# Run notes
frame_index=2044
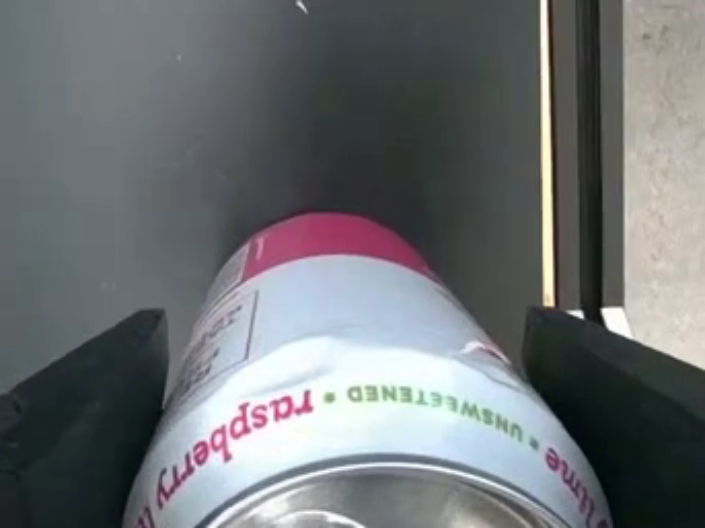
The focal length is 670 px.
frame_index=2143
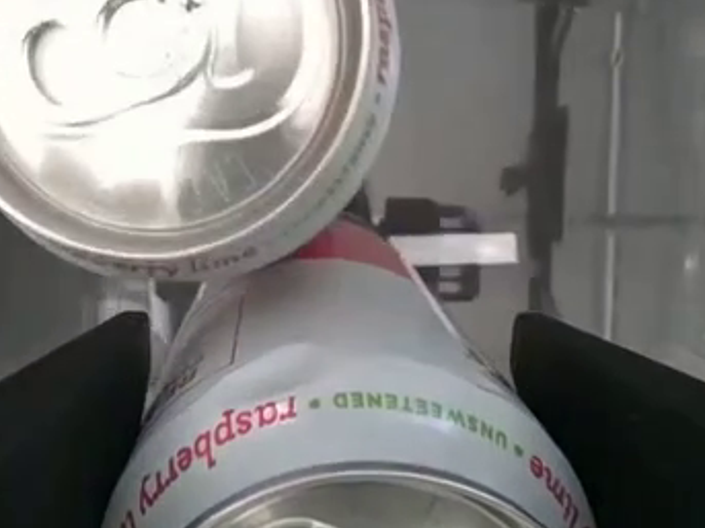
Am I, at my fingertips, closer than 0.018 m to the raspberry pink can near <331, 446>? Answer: no
